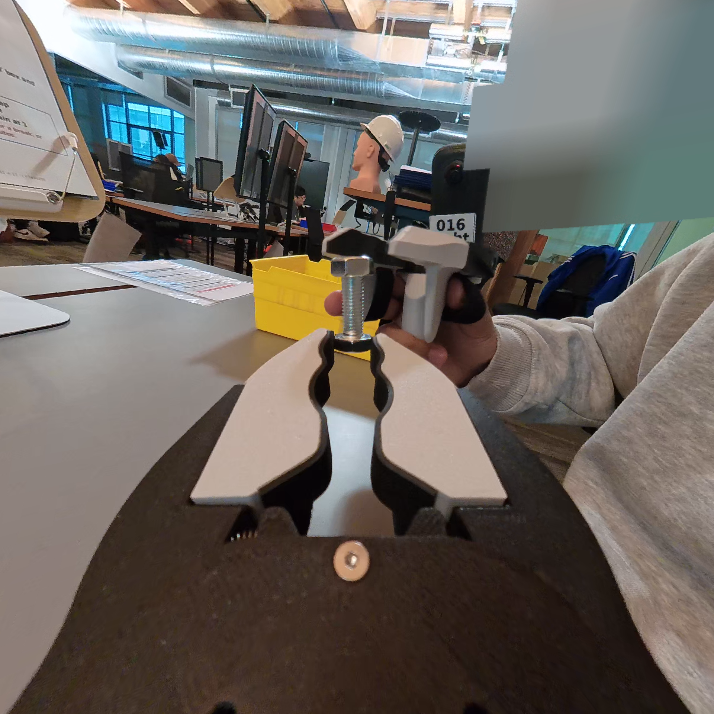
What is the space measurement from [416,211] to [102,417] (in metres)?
1.690

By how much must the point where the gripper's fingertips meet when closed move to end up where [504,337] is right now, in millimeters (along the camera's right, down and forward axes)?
(145, -10, 147)

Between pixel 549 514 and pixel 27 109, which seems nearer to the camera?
pixel 549 514

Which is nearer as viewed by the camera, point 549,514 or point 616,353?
point 549,514

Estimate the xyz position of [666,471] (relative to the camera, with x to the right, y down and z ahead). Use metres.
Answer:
(0.196, 0.073, 0.189)

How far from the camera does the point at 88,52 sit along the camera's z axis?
499.1 centimetres

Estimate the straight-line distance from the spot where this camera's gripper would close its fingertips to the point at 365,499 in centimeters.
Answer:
13.5

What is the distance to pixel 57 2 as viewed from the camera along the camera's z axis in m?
4.537

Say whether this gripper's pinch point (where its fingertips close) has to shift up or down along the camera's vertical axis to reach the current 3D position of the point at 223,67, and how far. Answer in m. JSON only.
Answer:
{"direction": "up", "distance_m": 4.638}

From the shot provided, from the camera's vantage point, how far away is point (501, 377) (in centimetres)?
29.0

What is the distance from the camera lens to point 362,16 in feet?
11.994

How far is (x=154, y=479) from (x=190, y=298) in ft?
1.806

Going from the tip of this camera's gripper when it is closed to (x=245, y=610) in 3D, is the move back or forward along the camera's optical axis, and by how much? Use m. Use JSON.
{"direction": "back", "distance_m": 0.100}

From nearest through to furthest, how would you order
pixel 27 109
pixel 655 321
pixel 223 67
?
pixel 655 321 < pixel 27 109 < pixel 223 67

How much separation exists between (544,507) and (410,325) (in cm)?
17.1

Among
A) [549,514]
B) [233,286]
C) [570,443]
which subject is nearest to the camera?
[549,514]

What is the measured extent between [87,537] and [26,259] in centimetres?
401.1

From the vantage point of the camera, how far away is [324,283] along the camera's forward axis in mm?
402

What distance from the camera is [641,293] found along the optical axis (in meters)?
0.297

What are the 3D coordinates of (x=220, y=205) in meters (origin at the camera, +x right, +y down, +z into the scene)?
(-1.650, -1.835, 3.627)

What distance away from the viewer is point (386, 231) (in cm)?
167.7

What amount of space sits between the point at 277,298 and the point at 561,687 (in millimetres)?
435

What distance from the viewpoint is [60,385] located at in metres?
0.262

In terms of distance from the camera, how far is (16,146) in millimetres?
290

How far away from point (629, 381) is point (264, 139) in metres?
1.299

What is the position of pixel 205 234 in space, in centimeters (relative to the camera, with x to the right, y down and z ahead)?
(-115.1, -93.1, 227.6)

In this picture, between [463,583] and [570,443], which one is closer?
[463,583]
